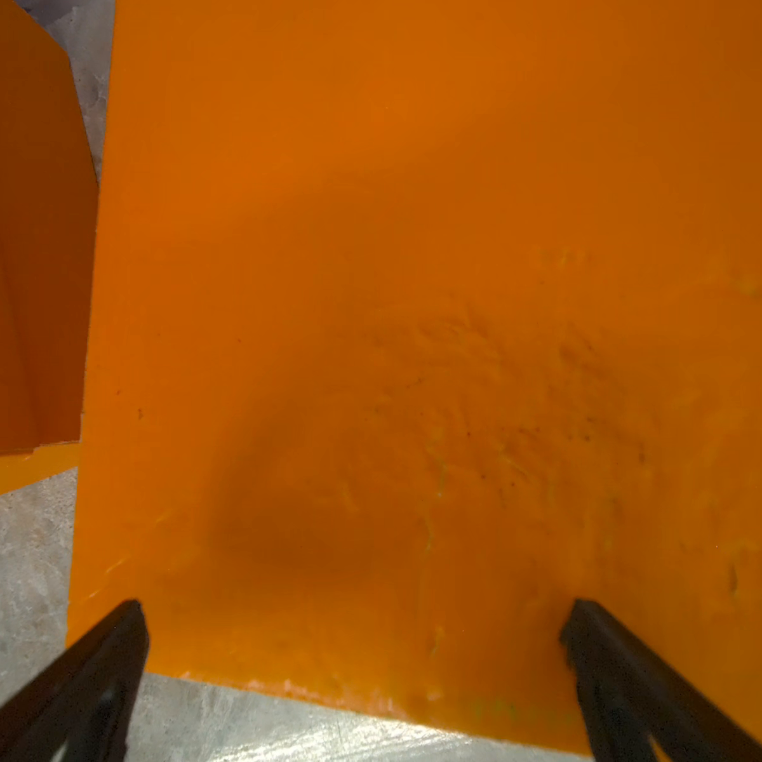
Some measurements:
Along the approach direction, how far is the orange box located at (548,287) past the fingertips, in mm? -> roughly 43 millimeters
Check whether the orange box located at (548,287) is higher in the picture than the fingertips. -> yes
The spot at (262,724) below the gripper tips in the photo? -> yes
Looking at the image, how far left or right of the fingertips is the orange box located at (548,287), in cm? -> right 4.4 centimeters
